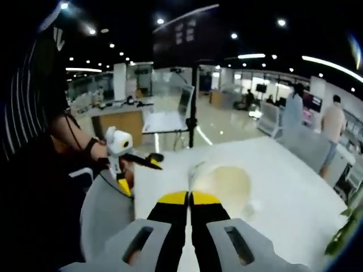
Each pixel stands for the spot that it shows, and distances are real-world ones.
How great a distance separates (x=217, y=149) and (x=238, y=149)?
0.16 m

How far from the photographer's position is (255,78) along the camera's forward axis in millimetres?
4676

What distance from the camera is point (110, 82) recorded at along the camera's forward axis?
184.92 inches

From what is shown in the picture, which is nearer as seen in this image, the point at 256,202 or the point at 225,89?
the point at 256,202

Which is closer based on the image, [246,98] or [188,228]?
[188,228]

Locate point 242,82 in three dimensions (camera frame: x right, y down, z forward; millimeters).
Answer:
(2731, -2702, 5038)

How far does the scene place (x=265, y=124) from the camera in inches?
72.52

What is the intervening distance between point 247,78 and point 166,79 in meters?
4.08

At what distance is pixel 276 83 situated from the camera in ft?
13.43

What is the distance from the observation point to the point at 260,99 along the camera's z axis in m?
4.65

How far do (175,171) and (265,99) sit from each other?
5698 millimetres

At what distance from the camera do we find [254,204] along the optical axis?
32.4 centimetres

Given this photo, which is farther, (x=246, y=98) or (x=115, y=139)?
(x=246, y=98)

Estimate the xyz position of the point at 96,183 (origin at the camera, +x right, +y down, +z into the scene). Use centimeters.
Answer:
(-30.3, 15.1, 29.4)

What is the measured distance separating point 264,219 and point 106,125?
7.337 ft

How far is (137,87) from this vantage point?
17.967 feet

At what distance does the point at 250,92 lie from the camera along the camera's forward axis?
495.7cm
